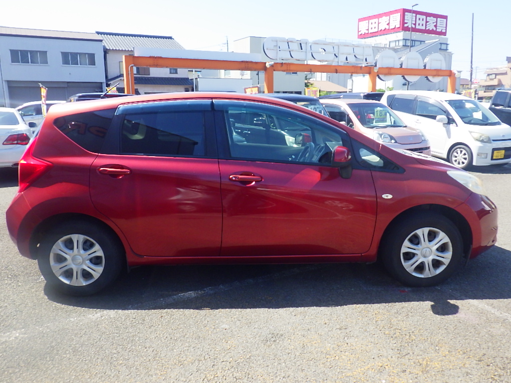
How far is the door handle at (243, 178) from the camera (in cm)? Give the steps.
Opposite edges: (229, 178), (261, 178)
True size ≈ 23.3 cm
Size in the image = 261 − 229 = 32 px
Focal length ≈ 410 px
Depth = focal length × true size ÷ size in the image = 410 × 23.3 ÷ 32 = 298.5 cm
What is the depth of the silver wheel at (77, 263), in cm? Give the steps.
Opposite edges: (49, 260), (104, 260)
True size ≈ 41.3 cm
Size in the image = 104 − 49 = 55 px
Depth = focal length × true size ÷ size in the image = 410 × 41.3 ÷ 55 = 307.9 cm
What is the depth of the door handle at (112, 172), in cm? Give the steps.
Opposite edges: (98, 171), (131, 172)
True size ≈ 23.2 cm
Size in the image = √((131 − 98)² + (172 − 171)²) = 33 px
Depth = focal length × true size ÷ size in the image = 410 × 23.2 ÷ 33 = 288.2 cm
